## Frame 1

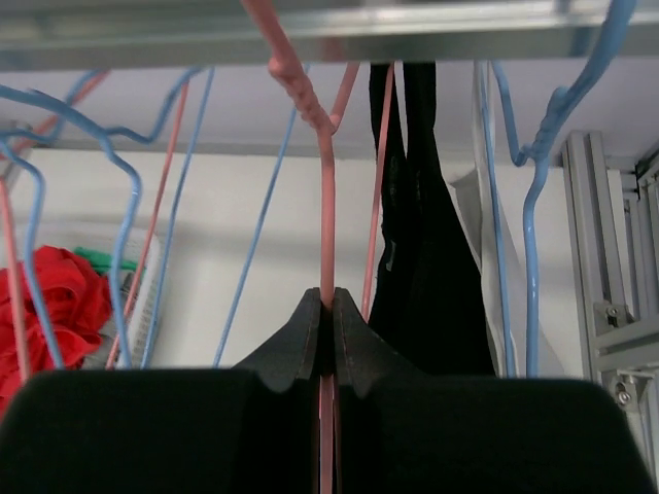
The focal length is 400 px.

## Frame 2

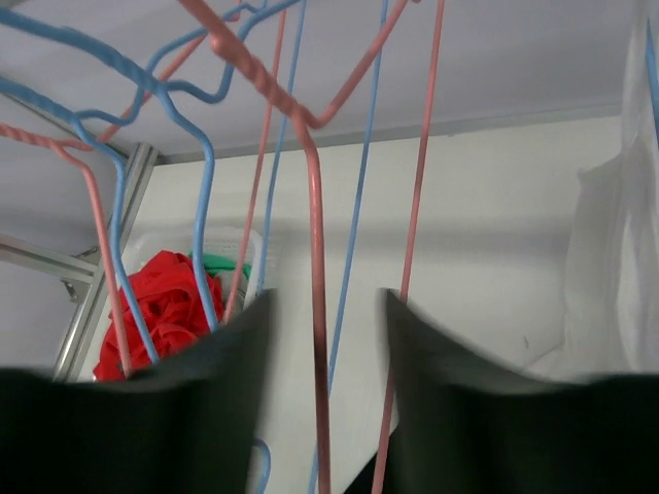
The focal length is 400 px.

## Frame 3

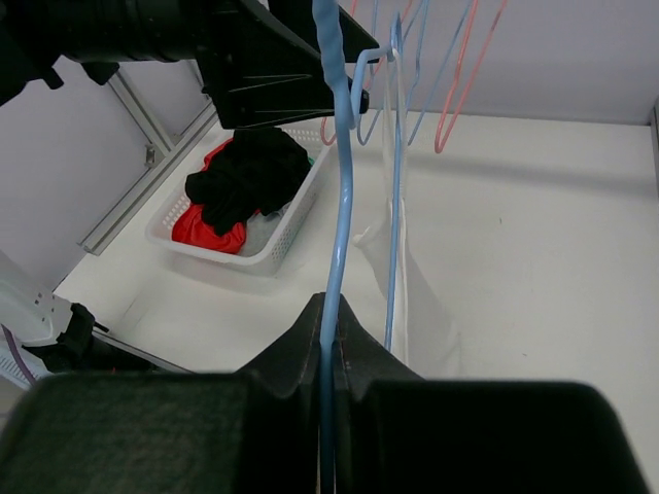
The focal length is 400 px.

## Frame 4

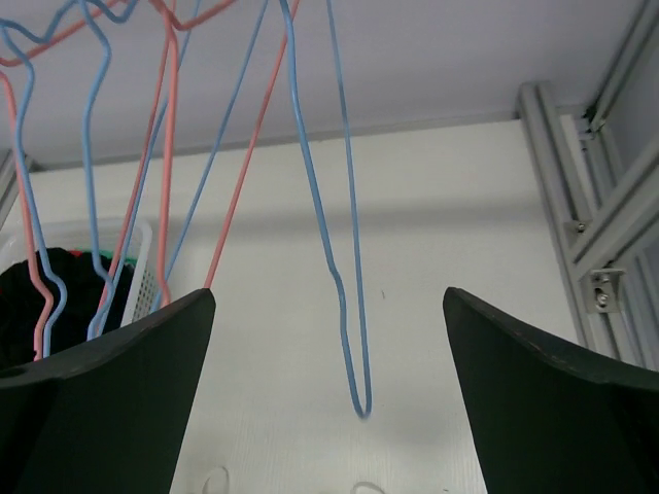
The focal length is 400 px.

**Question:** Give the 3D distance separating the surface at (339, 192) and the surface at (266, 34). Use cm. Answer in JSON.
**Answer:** {"estimate_cm": 25.2}

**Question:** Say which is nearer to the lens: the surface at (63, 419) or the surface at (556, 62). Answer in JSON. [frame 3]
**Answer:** {"estimate": "surface at (63, 419)"}

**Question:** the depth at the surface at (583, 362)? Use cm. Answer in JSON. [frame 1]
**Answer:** {"estimate_cm": 48.1}

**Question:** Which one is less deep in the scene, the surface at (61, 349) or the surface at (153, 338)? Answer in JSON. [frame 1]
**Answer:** {"estimate": "surface at (61, 349)"}

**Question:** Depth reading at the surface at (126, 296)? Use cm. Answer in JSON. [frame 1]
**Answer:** {"estimate_cm": 57.7}

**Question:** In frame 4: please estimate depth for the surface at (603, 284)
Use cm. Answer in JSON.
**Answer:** {"estimate_cm": 45.2}

